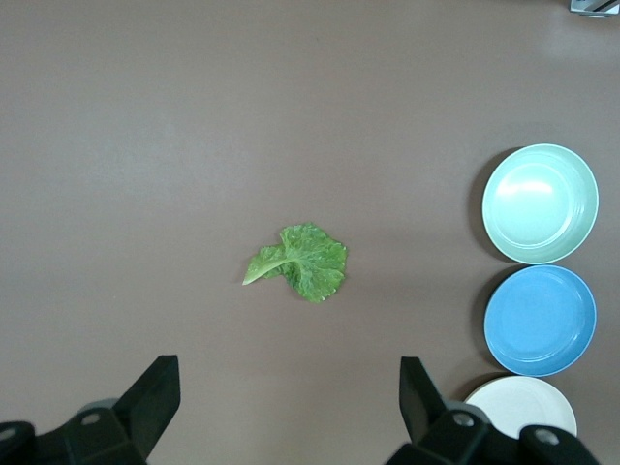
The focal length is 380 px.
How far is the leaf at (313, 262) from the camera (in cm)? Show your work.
Real span ≈ 14.4 cm
Edge pixels: (259, 249), (344, 270)
Span in pixels = √((344 - 259)² + (270 - 249)²) = 88 px
Depth = focal length × real span / span in pixels = 380 × 14.4 / 88 = 62.2 cm
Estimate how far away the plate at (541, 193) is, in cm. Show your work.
Real span ≈ 19.7 cm
Edge pixels: (540, 144), (540, 263)
Span in pixels = 263 - 144 = 119 px
Depth = focal length × real span / span in pixels = 380 × 19.7 / 119 = 62.9 cm
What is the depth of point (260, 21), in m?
0.581
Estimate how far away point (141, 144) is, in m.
0.591
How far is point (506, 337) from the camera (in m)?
0.652
